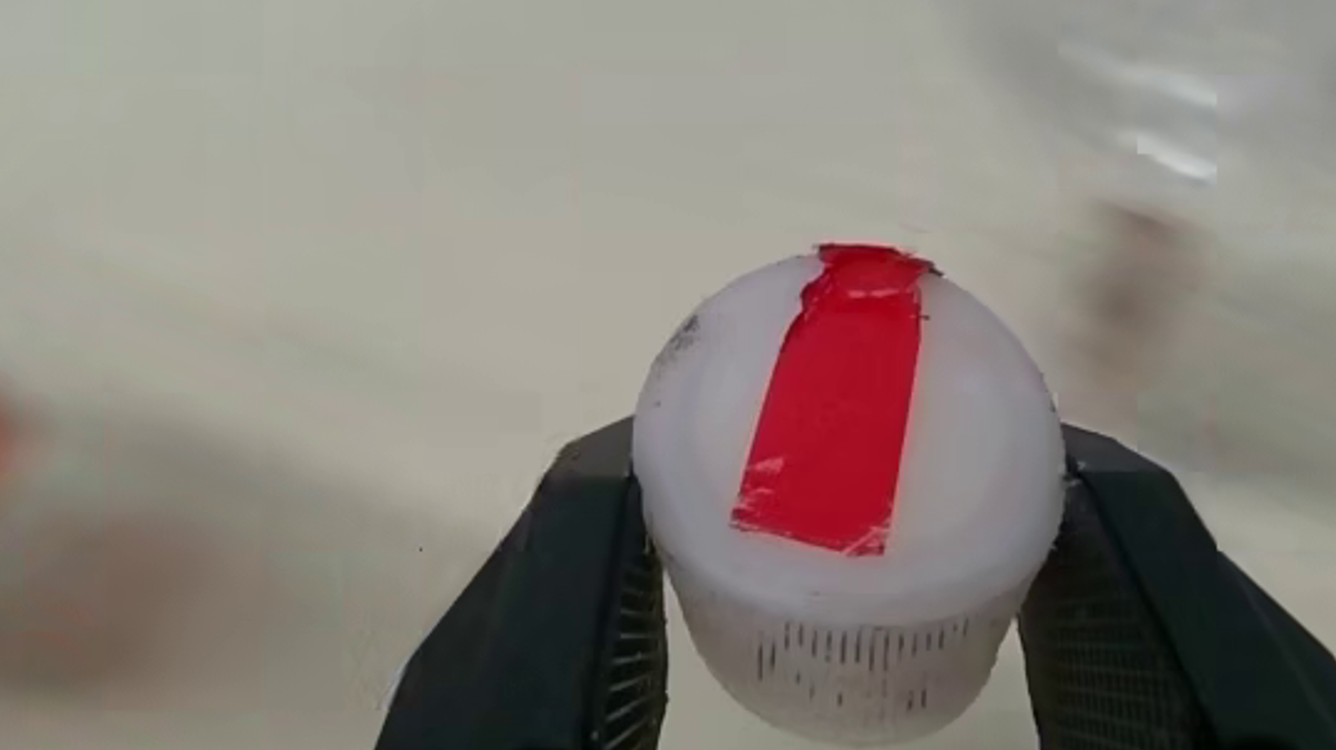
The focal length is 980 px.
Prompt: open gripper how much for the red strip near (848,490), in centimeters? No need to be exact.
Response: 1 cm.

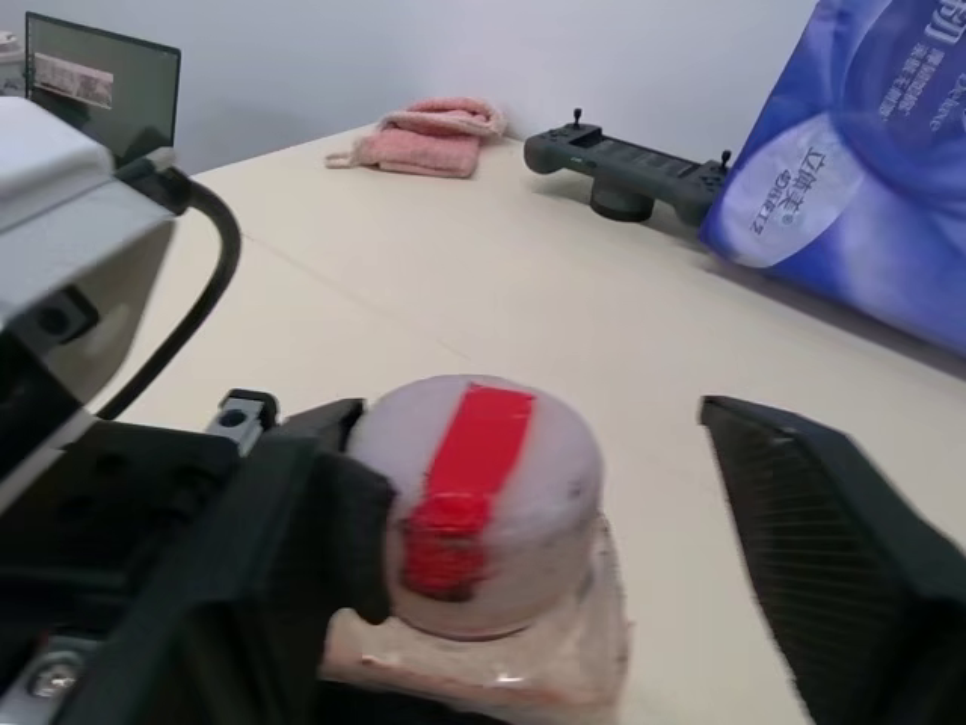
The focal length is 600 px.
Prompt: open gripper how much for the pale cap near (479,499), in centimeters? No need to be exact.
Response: 3 cm.

